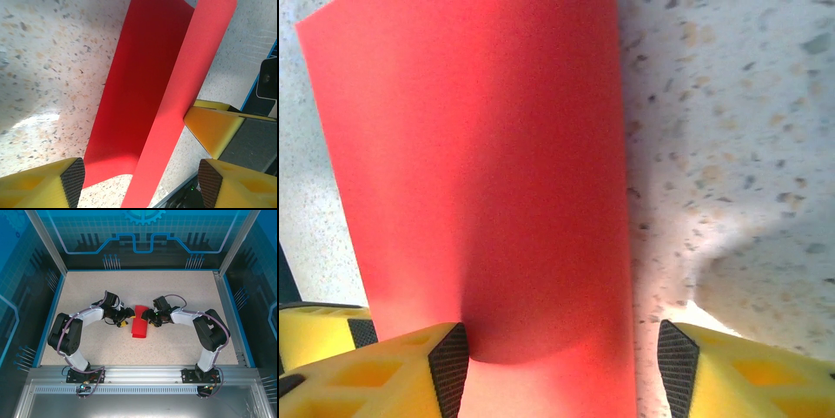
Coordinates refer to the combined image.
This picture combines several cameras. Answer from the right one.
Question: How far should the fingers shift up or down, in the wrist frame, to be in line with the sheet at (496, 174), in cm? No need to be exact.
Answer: Up: 4 cm

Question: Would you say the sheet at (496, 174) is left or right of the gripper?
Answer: Left

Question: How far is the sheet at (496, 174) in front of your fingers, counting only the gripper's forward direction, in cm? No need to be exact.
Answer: 1 cm

